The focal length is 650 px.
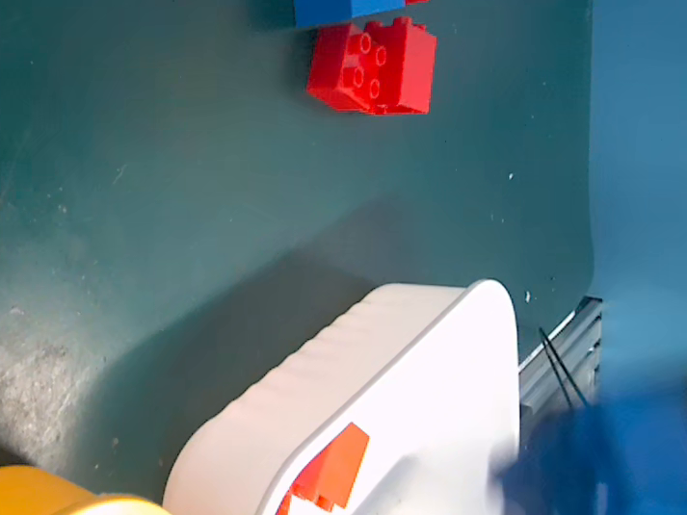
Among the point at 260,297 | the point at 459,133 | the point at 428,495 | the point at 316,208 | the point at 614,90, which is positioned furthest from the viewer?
the point at 614,90

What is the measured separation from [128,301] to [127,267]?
0.044ft

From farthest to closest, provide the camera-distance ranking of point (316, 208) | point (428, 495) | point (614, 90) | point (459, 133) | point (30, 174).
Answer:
point (614, 90) → point (459, 133) → point (428, 495) → point (316, 208) → point (30, 174)

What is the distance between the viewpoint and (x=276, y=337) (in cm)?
34.0

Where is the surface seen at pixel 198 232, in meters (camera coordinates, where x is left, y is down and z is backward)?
(0.065, -0.009, -0.281)

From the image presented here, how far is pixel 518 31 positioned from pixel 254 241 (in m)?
0.326

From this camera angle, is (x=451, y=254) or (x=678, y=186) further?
(x=678, y=186)

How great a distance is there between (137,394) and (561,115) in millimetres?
499

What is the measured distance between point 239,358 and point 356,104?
5.28 inches

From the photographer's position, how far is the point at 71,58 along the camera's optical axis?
21.4cm

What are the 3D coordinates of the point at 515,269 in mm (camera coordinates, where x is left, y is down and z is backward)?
(-131, 9, -609)

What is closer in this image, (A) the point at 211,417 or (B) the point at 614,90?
(A) the point at 211,417

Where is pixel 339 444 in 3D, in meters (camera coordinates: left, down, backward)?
(0.006, 0.088, -0.345)

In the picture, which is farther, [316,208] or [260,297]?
[316,208]

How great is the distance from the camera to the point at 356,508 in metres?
0.429

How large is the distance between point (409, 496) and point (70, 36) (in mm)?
345

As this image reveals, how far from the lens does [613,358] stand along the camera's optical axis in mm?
813

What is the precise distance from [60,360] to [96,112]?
0.089 m

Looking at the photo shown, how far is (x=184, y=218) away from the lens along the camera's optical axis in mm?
273

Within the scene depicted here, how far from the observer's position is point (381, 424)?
16.99 inches

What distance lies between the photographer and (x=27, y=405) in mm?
217

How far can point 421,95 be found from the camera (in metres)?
0.370

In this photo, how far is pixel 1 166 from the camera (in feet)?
0.644
